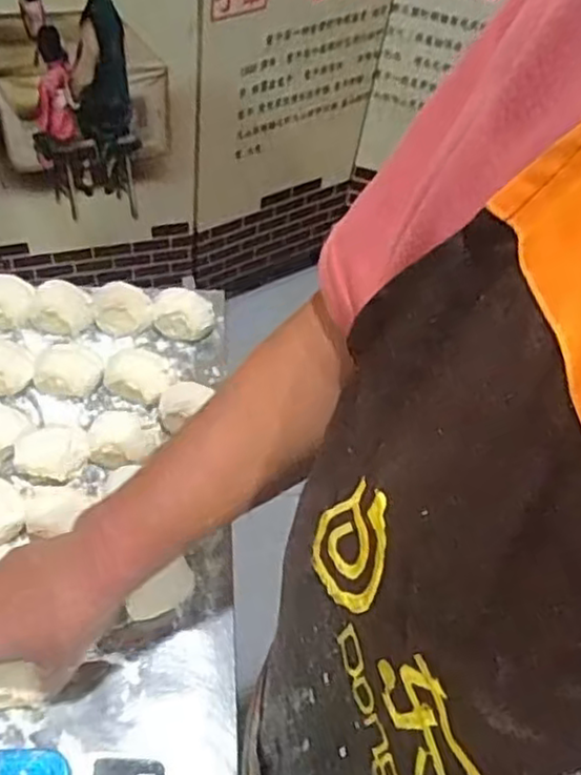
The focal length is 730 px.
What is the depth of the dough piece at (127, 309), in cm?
68.8
